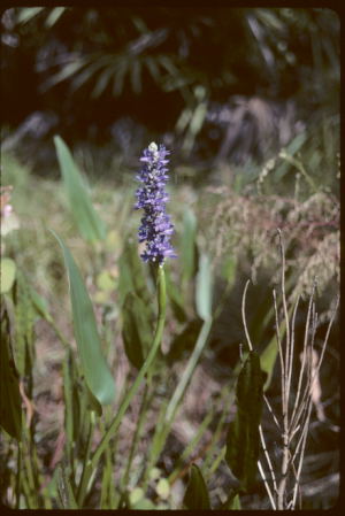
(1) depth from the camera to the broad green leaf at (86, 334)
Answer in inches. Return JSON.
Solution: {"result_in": 28.5}
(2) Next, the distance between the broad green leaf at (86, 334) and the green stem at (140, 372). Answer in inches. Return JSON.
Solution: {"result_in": 2.3}
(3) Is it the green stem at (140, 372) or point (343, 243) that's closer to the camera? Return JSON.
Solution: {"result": "green stem at (140, 372)"}
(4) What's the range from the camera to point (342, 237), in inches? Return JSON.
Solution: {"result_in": 36.4}
